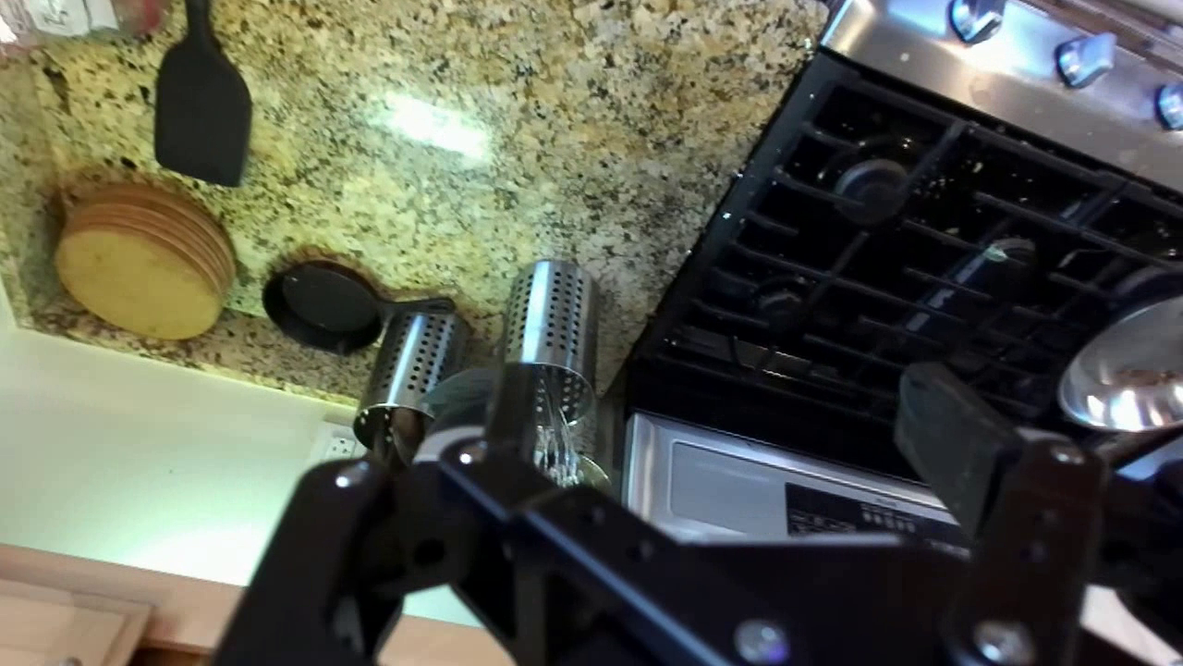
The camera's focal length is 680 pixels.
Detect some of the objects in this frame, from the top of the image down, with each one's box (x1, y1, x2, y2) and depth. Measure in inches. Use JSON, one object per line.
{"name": "black spatula", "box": [155, 0, 252, 187], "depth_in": 28.6}
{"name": "gas stove", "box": [627, 0, 1183, 480], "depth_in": 30.5}
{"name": "round wooden board", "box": [55, 228, 223, 339], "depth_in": 32.2}
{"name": "perforated metal utensil holder", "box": [504, 260, 599, 423], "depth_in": 32.1}
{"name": "small black frying pan", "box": [262, 261, 455, 355], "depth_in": 36.8}
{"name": "perforated metal utensil holder", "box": [353, 313, 470, 448], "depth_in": 35.0}

